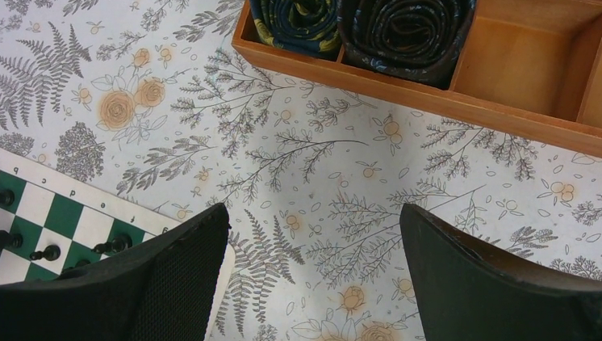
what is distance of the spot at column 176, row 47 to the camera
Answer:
346 millimeters
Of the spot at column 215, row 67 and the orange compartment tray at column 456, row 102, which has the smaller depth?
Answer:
The orange compartment tray at column 456, row 102
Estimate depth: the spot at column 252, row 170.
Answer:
320 millimeters
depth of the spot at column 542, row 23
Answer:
259 millimeters
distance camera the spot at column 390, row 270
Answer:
286 millimeters
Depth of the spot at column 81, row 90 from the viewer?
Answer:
367 millimeters
